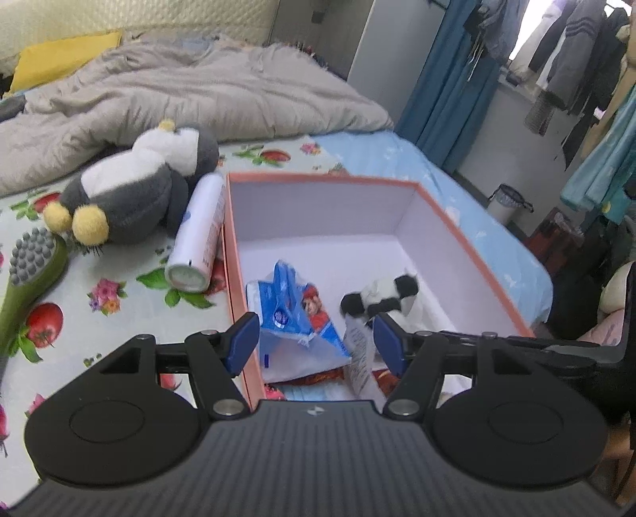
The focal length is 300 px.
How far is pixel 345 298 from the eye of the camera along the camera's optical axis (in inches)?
15.42

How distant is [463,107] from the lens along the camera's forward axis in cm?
187.5

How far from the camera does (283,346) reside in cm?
26.9

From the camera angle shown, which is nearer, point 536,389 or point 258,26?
point 536,389

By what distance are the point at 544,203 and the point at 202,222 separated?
89.19 inches

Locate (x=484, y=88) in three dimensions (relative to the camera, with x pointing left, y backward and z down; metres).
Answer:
(-1.228, -1.696, -1.175)

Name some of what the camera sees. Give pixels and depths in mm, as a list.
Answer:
- orange box [235, 255]: 271 mm
- grey quilt [179, 92]: 581 mm
- white spray can [199, 235]: 359 mm
- blue tissue pack [290, 314]: 275 mm

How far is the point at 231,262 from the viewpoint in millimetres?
301

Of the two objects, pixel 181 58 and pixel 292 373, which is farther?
pixel 181 58

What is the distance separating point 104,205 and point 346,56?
6.301ft

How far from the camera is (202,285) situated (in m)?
0.35

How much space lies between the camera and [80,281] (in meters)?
0.31

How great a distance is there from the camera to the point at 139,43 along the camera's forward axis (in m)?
0.65

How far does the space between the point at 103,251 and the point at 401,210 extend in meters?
0.48

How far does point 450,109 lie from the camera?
6.330 ft

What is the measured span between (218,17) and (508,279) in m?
1.94

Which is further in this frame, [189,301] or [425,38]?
[425,38]

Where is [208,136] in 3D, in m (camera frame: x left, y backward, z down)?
(0.189, -0.467, -0.195)
